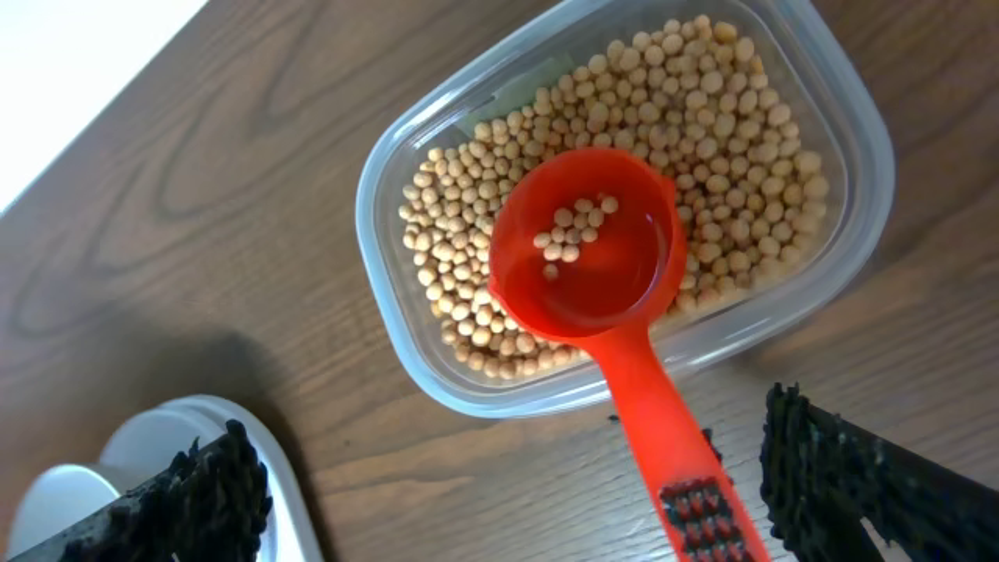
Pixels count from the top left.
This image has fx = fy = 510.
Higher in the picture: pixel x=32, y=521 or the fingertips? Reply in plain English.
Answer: The fingertips are higher in the picture.
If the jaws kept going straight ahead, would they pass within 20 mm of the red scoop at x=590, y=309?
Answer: No.
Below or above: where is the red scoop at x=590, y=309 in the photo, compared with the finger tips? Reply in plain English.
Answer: The red scoop at x=590, y=309 appears above the finger tips in the photo.
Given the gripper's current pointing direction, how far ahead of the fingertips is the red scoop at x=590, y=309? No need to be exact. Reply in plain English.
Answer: 81 mm from the fingertips.
